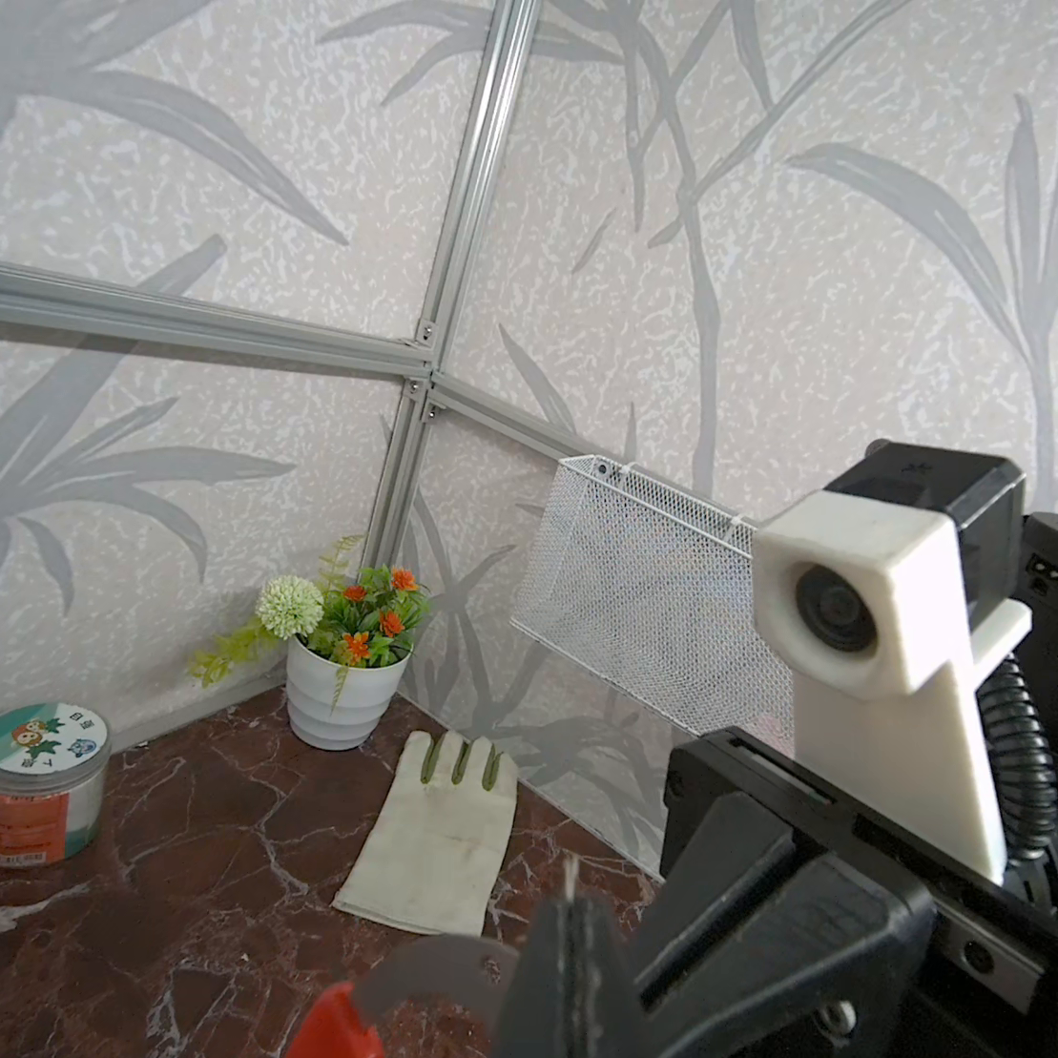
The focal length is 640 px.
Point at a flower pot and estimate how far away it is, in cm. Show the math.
Location: (331, 721)
Opposite edges: (286, 689), (387, 707)
Size in pixels = sqrt((387 - 286)^2 + (707 - 689)^2) = 103 px
True size: about 10.4 cm
Distance = focal length * true size / size in pixels = 640 * 10.4 / 103 = 64.6 cm
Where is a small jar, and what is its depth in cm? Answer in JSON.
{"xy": [38, 749], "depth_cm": 47.8}
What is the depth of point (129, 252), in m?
0.484
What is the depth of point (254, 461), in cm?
66.1
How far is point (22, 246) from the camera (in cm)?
42.9
